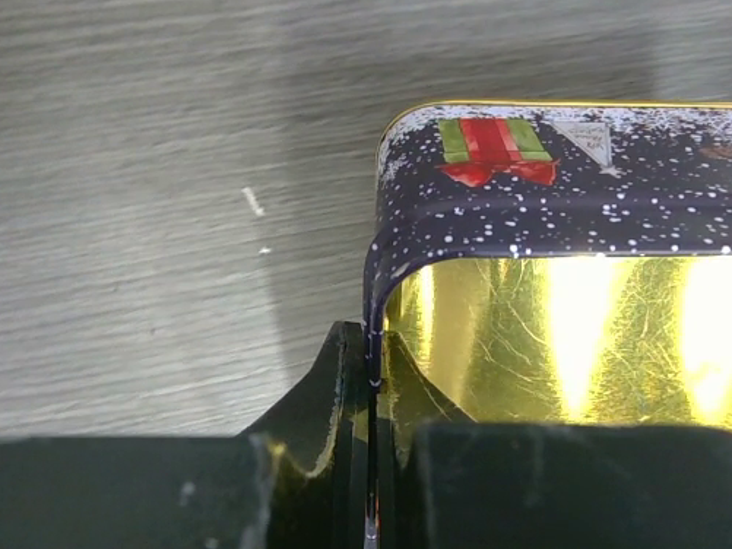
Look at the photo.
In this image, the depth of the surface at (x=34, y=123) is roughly 175 mm.
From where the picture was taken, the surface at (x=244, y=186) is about 193 mm away.
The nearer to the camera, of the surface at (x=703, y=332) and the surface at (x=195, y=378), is the surface at (x=703, y=332).
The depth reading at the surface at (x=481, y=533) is 31 mm.
